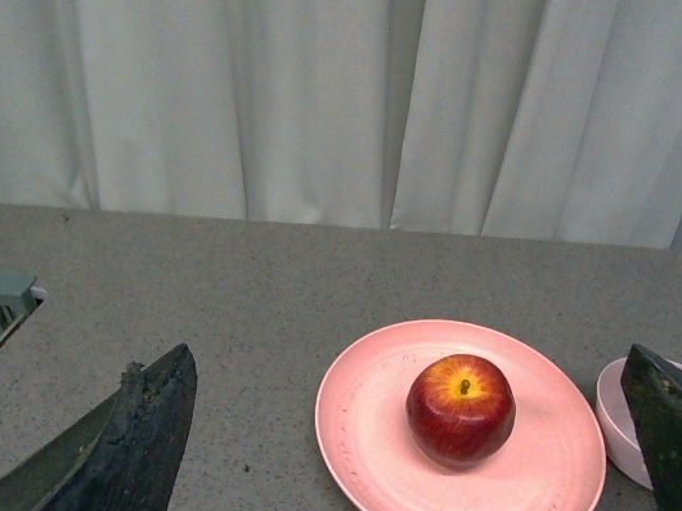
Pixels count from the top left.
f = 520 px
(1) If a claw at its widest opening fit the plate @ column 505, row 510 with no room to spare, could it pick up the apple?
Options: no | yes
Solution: yes
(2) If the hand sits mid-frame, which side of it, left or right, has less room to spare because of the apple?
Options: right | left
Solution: right
